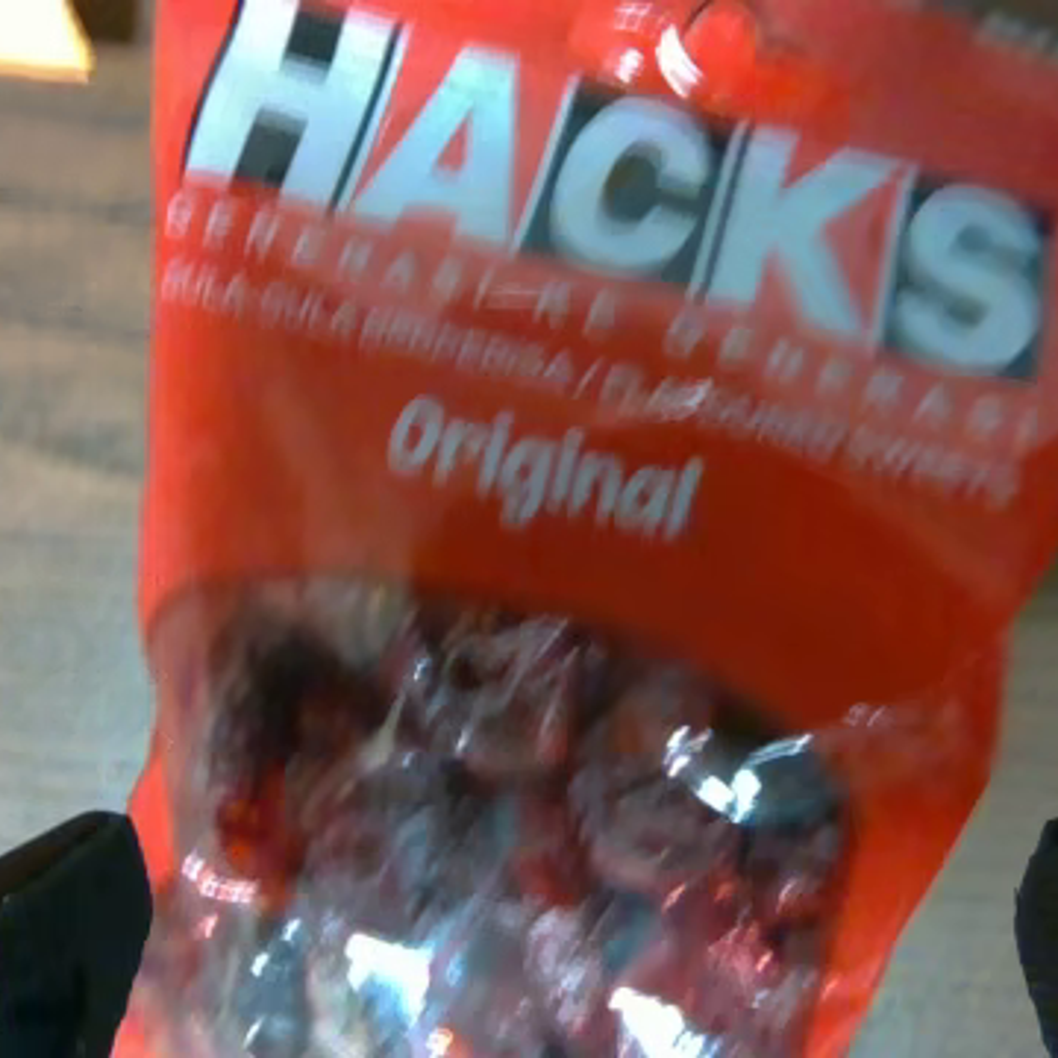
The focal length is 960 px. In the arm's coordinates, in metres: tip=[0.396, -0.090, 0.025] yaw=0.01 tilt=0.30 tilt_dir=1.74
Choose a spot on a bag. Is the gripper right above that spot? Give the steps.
Bag: pixel (680, 298)
Where the gripper would land: (568, 838)
Error right in the picture ≈ 0.010 m
Error up in the picture ≈ 0.056 m
Picture right, in the arm's axes = (cos(yaw), sin(yaw)) = (cos(0.01), sin(0.01)) = (1.000, 0.010)
Picture up, in the arm's axes = (-sin(yaw), cos(yaw)) = (-0.010, 1.000)
Move = error right × picture right + error up × picture up = 0.010 × (1.000, 0.010) + 0.056 × (-0.010, 1.000) = (0.009, 0.056) m
Target = tip + move = (0.396, -0.090) + (0.009, 0.056) = (0.405, -0.034) m
Length of the move = √(0.009² + 0.056²) = 0.057 m
Lined up (within 0.02 m)? 0.057 ≥ 0.02, so no
